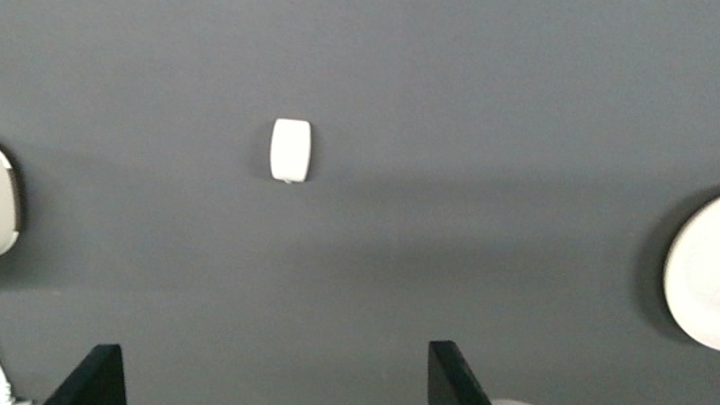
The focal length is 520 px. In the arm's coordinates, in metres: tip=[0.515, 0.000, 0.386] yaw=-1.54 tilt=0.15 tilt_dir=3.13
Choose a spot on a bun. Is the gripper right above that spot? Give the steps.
Bun: pixel (291, 151)
Where the gripper would land: (302, 155)
Gap right in the picture ≈ -0.011 m
Gap up in the picture ≈ 0.005 m
Picture right, in the arm's axes = (cos(yaw), sin(yaw)) = (cos(-1.54), sin(-1.54)) = (0.031, -1.000)
Picture up, in the arm's axes = (-sin(yaw), cos(yaw)) = (1.000, 0.031)
Move = gap right · picture right + gap up · picture up = -0.011 · (0.031, -1.000) + 0.005 · (1.000, 0.031) = (0.005, 0.011) m
Target = tip + move = (0.515, 0.000) + (0.005, 0.011) = (0.520, 0.011) m
Distance to move = √(0.005² + 0.011²) = 0.012 m
Lined up (within 0.02 m)? 0.012 < 0.02, so yes
